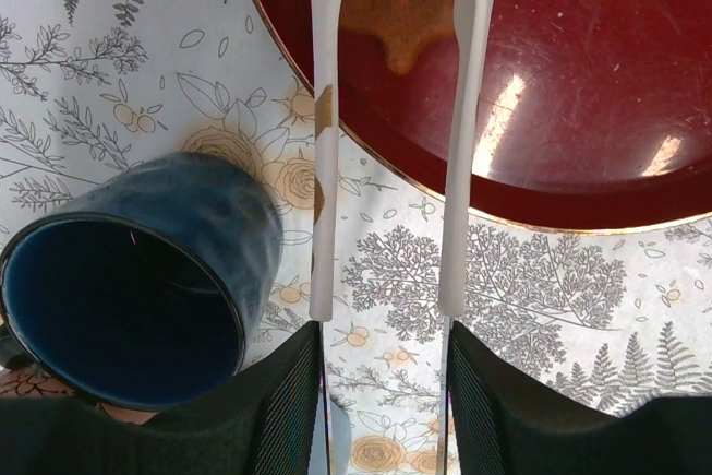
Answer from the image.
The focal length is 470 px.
How far sideways must you move the gripper to be aligned with the brown star biscuit (mm)? right 8 millimeters
Depth to the brown star biscuit, please. Report lengths in mm. 180 millimeters
